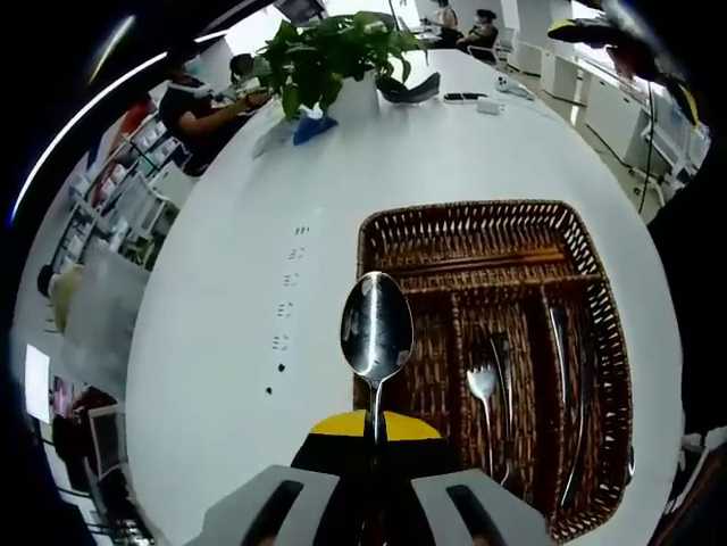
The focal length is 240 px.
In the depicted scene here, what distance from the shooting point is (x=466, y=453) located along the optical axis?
0.168m

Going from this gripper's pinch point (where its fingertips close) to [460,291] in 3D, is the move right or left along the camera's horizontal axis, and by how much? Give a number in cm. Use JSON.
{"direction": "right", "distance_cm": 7.3}

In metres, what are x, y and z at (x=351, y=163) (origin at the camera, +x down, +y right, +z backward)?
(-0.235, -0.045, -0.384)

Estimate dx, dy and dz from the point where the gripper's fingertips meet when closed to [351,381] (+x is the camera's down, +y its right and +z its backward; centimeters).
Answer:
(3.6, -2.3, -10.4)

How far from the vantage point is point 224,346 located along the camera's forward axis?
0.941 feet

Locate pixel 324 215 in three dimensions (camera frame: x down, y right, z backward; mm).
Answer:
(-117, -78, -339)

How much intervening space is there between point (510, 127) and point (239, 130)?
3.588 feet

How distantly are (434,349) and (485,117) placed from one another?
1.628 feet

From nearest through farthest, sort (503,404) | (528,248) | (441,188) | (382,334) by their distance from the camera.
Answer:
1. (382,334)
2. (503,404)
3. (528,248)
4. (441,188)

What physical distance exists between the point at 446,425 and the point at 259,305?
269mm

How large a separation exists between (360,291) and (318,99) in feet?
1.514

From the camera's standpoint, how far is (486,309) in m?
0.217

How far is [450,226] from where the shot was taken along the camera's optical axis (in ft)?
0.835

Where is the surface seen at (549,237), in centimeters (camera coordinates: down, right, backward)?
(-7.0, 21.0, -23.2)

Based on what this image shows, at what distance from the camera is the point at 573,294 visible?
18.9 cm

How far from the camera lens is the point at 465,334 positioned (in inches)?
8.34

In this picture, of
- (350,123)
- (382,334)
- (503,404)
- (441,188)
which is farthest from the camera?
(350,123)

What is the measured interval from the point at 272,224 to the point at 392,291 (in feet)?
1.057

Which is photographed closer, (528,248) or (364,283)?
(364,283)

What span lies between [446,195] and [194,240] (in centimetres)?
54.4

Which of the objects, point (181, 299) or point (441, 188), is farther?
point (181, 299)

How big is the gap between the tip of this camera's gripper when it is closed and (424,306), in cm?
10.5

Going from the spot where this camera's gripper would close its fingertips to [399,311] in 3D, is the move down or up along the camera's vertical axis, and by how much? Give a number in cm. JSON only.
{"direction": "up", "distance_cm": 4.2}

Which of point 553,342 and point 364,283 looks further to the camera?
point 553,342

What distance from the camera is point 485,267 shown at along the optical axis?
0.773 ft

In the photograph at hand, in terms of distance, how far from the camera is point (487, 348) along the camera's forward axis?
0.201 meters

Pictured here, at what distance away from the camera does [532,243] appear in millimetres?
235
